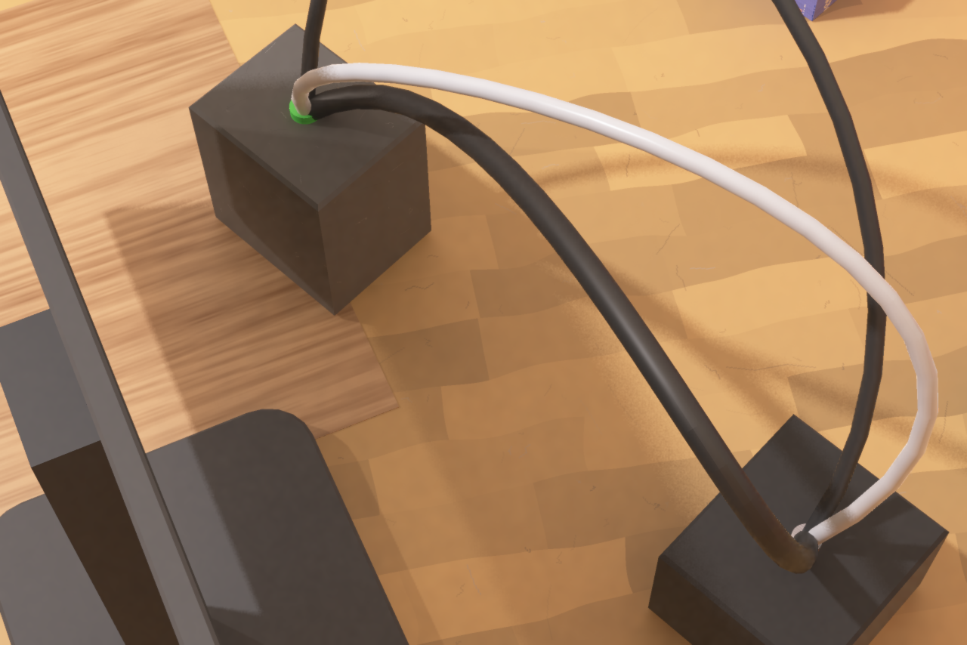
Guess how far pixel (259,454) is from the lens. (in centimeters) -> 85.4
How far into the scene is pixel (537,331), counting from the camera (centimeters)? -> 90.1
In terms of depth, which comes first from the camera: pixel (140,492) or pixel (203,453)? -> pixel (140,492)
